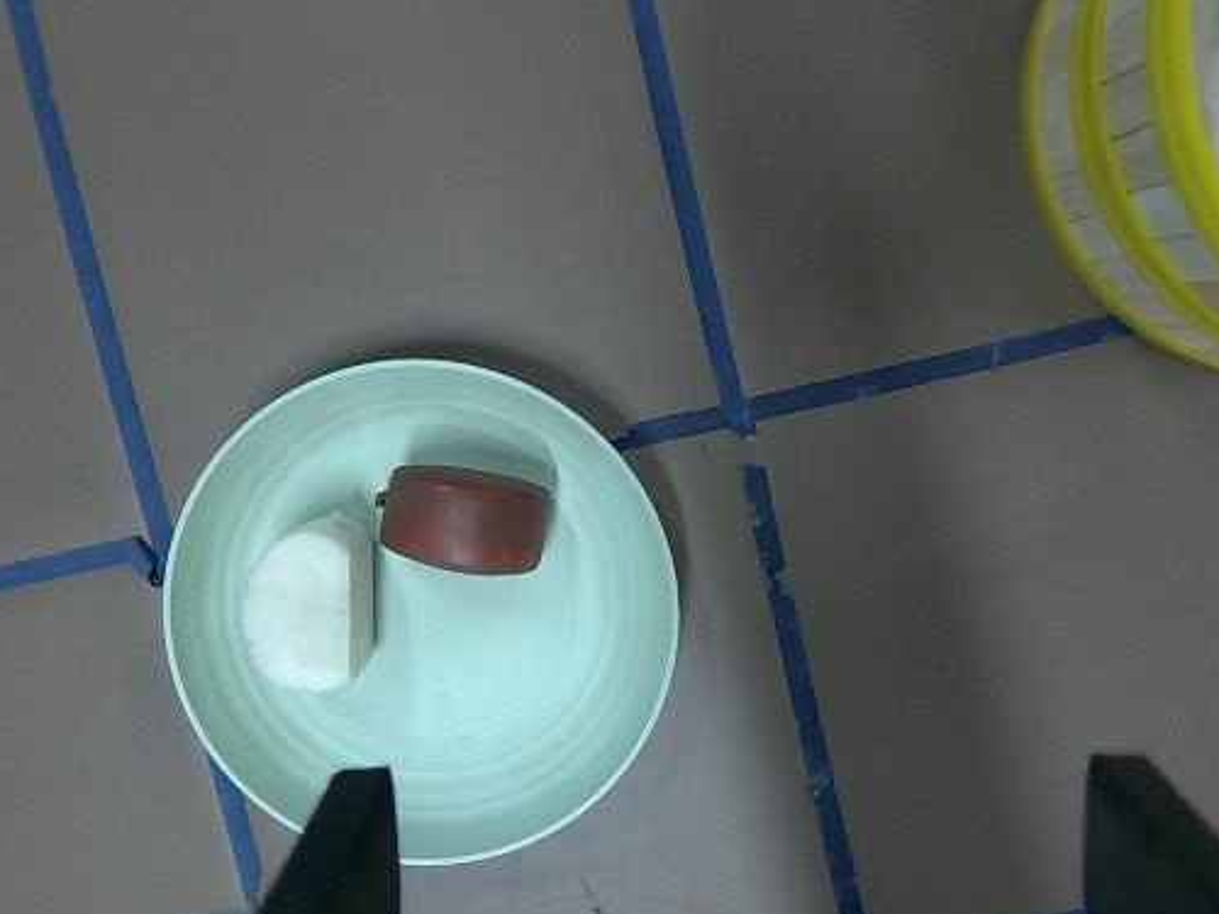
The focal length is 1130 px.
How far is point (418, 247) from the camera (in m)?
0.457
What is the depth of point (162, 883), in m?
0.476
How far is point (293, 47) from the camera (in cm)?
45.1
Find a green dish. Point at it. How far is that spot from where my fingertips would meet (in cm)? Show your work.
Where the fingertips would meet: at (733, 794), depth ~ 16.0 cm
Green dish: at (510, 690), depth ~ 46.5 cm
Forward = object depth - fingertip depth = 46.5 - 16.0 = 30.5 cm
Right of the fingertips ~ -6.8 cm
Down from the fingertips ~ 6.7 cm
Total distance = sqrt(forward**2 + right**2 + down**2) = sqrt(30.5**2 + (-6.8)**2 + 6.7**2) = 32.0 cm
